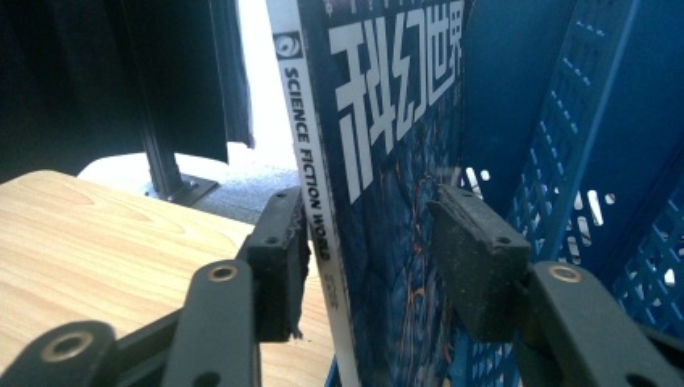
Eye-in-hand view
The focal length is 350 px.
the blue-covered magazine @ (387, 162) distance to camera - 11.5 cm
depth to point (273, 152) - 193.0 cm
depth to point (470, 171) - 25.8 cm
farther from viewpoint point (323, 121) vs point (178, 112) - point (178, 112)
